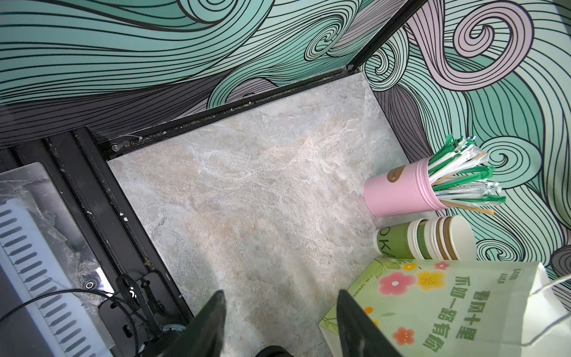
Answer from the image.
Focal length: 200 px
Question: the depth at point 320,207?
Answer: The depth is 45.0 cm.

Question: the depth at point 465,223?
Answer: The depth is 38.4 cm.

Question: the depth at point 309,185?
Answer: The depth is 45.1 cm.

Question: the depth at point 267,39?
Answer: The depth is 35.0 cm.

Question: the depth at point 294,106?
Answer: The depth is 48.7 cm.

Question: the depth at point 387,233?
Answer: The depth is 46.9 cm.

